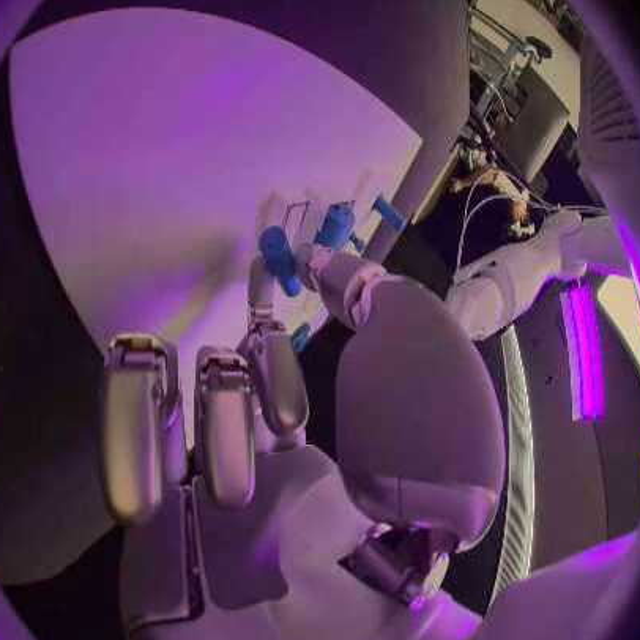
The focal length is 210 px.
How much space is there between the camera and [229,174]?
0.084m

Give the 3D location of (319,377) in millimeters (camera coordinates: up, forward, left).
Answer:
(-127, 578, 1)

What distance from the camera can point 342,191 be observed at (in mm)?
178

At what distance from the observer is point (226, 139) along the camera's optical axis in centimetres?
7.2

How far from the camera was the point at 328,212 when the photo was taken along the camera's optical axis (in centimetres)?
14.3

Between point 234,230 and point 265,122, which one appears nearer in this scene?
point 265,122

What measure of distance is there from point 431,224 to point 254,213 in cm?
266.9

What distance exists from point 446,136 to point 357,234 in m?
0.359

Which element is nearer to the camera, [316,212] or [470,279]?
[316,212]

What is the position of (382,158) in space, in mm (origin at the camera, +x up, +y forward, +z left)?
(137, 198, -68)

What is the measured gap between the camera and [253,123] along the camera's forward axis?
77 millimetres

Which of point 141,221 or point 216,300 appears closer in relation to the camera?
point 141,221

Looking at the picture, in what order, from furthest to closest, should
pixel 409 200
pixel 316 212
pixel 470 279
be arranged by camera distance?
pixel 409 200 → pixel 470 279 → pixel 316 212

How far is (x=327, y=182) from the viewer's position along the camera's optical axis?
0.151 meters

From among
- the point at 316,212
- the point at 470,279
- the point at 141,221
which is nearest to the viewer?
the point at 141,221

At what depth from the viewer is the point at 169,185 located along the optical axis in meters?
0.064

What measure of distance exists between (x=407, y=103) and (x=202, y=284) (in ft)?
0.766

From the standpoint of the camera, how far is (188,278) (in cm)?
10.0

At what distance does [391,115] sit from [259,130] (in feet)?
0.483

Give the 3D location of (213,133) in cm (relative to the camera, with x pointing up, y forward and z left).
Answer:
(6.1, 6.6, 4.1)

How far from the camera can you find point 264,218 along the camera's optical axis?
0.123m

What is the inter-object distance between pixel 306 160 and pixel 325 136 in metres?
0.018

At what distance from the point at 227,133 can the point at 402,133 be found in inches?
8.34
